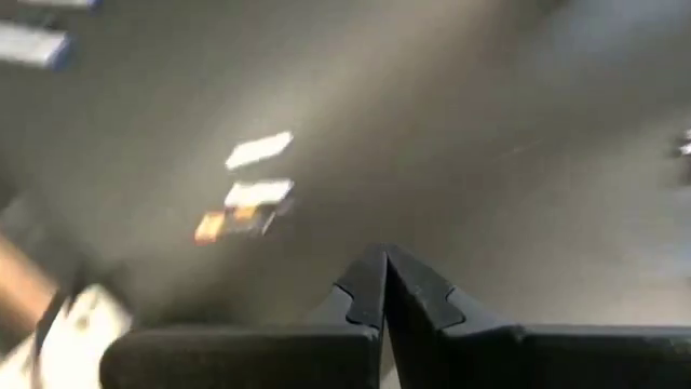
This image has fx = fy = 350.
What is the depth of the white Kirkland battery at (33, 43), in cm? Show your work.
True size ≈ 2.6 cm
Opposite edges: (29, 65), (36, 28)
Size in the image = √((36 − 29)² + (65 − 28)²) = 38 px
Distance from the camera = focal length × true size ÷ size in the image = 350 × 2.6 ÷ 38 = 23.9 cm
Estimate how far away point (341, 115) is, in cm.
28.1
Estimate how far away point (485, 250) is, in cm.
30.3
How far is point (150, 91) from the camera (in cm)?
26.0
